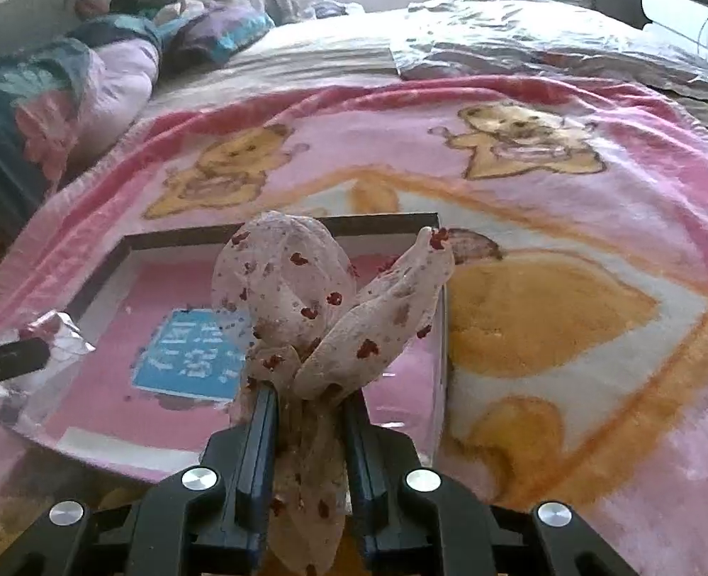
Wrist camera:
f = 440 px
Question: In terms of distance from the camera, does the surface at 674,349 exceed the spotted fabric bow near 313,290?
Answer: Yes

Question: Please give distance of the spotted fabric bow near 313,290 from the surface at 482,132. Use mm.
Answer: 449 mm

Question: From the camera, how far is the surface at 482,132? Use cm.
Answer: 49.7 cm

